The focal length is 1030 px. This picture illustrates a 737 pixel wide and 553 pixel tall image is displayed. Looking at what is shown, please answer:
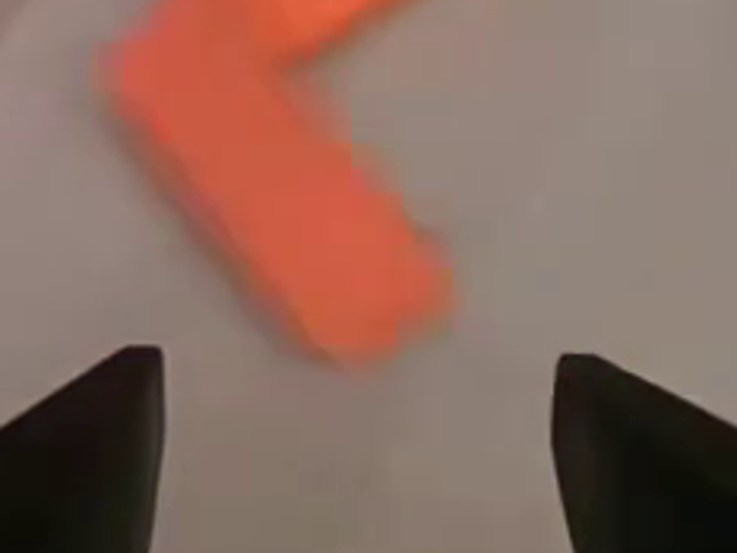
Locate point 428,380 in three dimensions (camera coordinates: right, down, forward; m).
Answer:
(0.009, 0.016, 0.164)

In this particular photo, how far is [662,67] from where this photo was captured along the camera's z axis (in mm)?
181

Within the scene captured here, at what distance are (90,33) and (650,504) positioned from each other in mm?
113

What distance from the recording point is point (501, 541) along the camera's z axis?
6.46 inches

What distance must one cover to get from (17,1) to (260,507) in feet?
0.287

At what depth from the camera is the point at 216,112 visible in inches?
5.91

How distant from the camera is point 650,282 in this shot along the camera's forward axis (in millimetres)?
175

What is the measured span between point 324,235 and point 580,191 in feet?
0.159

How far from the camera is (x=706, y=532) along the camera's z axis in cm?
8.0

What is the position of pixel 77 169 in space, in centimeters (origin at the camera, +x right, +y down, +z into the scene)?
(-4.5, -1.7, 15.5)

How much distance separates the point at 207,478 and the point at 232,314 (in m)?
0.025

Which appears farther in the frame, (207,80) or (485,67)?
(485,67)

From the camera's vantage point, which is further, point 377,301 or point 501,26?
point 501,26

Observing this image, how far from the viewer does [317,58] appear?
0.539 feet

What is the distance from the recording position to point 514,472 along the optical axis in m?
0.166

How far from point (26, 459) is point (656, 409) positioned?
5.4 cm

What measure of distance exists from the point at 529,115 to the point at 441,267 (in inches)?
1.20

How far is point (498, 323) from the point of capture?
16.8cm

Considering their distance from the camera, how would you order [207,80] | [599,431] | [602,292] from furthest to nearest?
[602,292]
[207,80]
[599,431]

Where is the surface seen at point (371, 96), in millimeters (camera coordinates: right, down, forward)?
(0, -30, 167)

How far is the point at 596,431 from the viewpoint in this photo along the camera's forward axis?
97 mm

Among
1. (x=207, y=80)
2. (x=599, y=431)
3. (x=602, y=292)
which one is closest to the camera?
(x=599, y=431)
